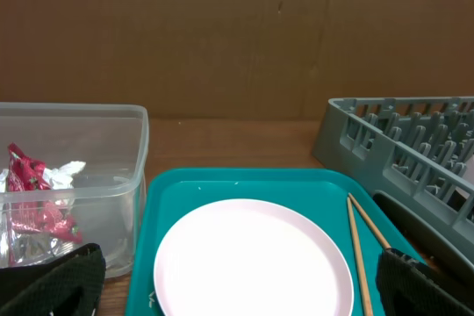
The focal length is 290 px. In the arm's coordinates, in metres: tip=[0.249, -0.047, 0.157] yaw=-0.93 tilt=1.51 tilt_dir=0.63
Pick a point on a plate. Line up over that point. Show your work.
Plate: at (250, 262)
Spot straight below the gripper: below the picture
Gap right in the picture ~ 0.029 m
Gap up in the picture ~ 0.136 m
Picture right, in the arm's axes = (cos(yaw), sin(yaw)) = (cos(-0.93), sin(-0.93)) = (0.598, -0.802)
Picture up, in the arm's axes = (-sin(yaw), cos(yaw)) = (0.802, 0.598)
Move = gap right * picture right + gap up * picture up = 0.029 * (0.598, -0.802) + 0.136 * (0.802, 0.598) = (0.126, 0.058) m
Goal = tip + move = (0.249, -0.047) + (0.126, 0.058) = (0.375, 0.011) m
Length of the move = sqrt(0.126**2 + 0.058**2) = 0.139 m
Lined up already (within 0.02 m)? 0.139 >= 0.02, so no
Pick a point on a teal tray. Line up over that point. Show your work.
Teal tray: at (310, 190)
Spot straight below the gripper: below the picture
Gap right in the picture ~ 0.122 m
Gap up in the picture ~ 0.279 m
Picture right, in the arm's axes = (cos(yaw), sin(yaw)) = (cos(-0.93), sin(-0.93)) = (0.598, -0.802)
Picture up, in the arm's axes = (-sin(yaw), cos(yaw)) = (0.802, 0.598)
Move = gap right * picture right + gap up * picture up = 0.122 * (0.598, -0.802) + 0.279 * (0.802, 0.598) = (0.297, 0.069) m
Goal = tip + move = (0.249, -0.047) + (0.297, 0.069) = (0.546, 0.022) m
Length of the move = sqrt(0.297**2 + 0.069**2) = 0.305 m
Lined up already (within 0.02 m)? 0.305 >= 0.02, so no
